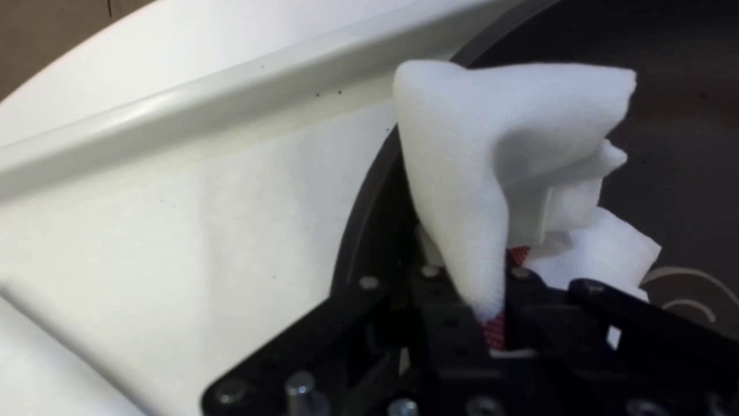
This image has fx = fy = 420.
How far is the towel at pixel (450,156) from where the picture was taken?
Answer:
Roughly 11.6 centimetres.
Determine whether point (639,59) or point (432,185) is closer to the camera.
Answer:
That would be point (432,185).
Please give distance of point (122,284) from the towel at pixel (450,156).
Answer:
Around 19.3 centimetres, point to point.
If I drew a straight line from point (639,59) to point (529,267), how long would it be?
Answer:
Estimated: 11.4 centimetres.
